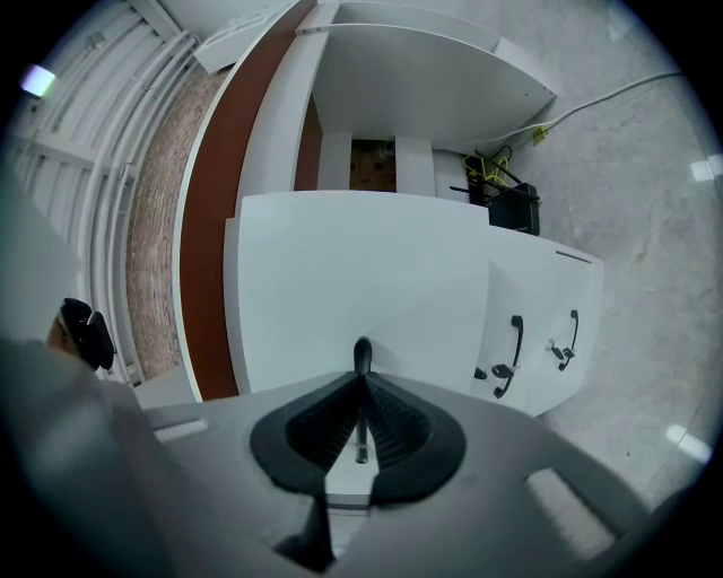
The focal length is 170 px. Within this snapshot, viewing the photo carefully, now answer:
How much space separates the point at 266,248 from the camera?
10.8cm

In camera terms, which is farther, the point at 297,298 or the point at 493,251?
the point at 493,251

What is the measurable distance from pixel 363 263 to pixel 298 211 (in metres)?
0.06

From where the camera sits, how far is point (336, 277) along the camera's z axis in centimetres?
11.1

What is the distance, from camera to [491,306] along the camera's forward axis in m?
0.18

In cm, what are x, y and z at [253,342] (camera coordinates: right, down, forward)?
(-7.9, 4.2, 11.4)

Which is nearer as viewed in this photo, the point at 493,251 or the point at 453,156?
the point at 493,251

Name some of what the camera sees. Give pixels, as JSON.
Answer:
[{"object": "drawer handle", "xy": [362, 356]}, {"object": "white cabinet", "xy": [542, 329]}]

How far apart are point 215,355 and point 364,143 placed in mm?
934

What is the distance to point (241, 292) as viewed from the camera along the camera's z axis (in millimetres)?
111

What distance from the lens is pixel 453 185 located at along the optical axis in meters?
0.64

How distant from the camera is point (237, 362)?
180 mm

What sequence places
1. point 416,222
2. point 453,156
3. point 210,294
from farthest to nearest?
1. point 453,156
2. point 210,294
3. point 416,222

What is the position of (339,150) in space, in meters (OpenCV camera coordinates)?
(-0.077, -0.546, 0.579)

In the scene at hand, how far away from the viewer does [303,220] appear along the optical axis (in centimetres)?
10.8

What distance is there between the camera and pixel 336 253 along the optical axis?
0.359 ft

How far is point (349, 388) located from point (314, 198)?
0.397 ft

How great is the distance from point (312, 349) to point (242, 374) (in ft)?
0.49
